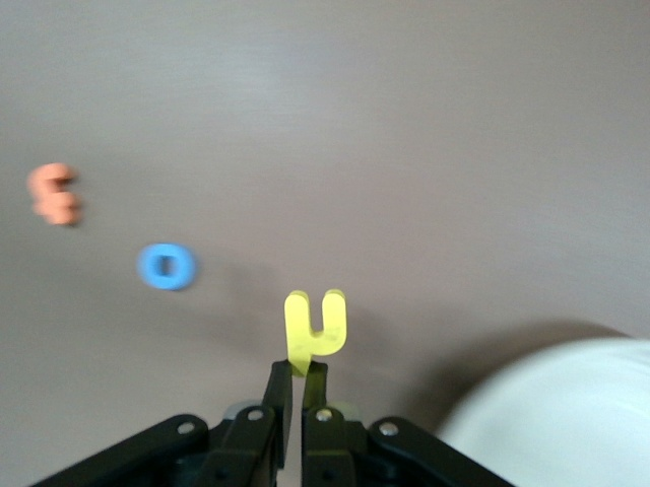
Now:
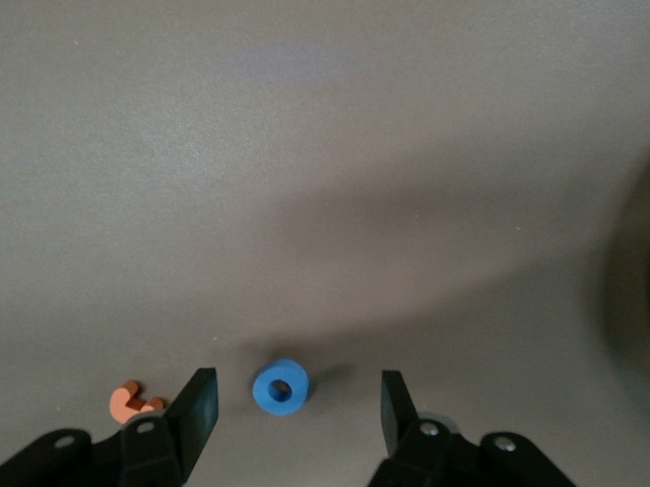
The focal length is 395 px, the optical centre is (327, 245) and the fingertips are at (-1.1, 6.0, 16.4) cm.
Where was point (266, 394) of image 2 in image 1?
[150, 260]
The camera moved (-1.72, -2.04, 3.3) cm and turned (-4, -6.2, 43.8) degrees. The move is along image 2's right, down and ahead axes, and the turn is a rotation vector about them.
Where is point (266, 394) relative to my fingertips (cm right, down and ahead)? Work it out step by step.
Same point in image 1: (150, 260)
Lens distortion: small
With the camera's turn undone = (150, 260) rotated by (4, 6.2, -43.8) degrees = (243, 333)
Shift in y = 333 - 394 = -61 px
Pixels from centre = 333 - 245 = 88 px
Depth = (focal length · move down - pixels from centre · move ahead) / shift = (395 · (-2.04) - 88 · 3.3) / (-61) = (-805.8 - 290.4) / (-61) = -1096.2 / (-61) = 18.0 cm
Right of the camera = (x - centre x) · depth / focal length = (266 - 327) · 18.0 / 395 = -2.8 cm
Down from the camera = (y - centre y) · depth / focal length = (394 - 245) · 18.0 / 395 = 6.8 cm
Offset = (right, down, depth) - fingertips = (-2.8, 6.8, 18.0) - (-1.1, 6.0, 16.4) = (-1.7, 0.8, 1.6) cm
Is that point where the fingertips would close? no
